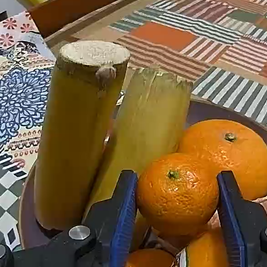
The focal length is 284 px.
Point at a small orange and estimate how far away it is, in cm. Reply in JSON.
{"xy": [178, 195], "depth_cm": 9.9}
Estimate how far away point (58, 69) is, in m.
0.115
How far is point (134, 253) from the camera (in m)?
0.131
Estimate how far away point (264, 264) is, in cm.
6.7
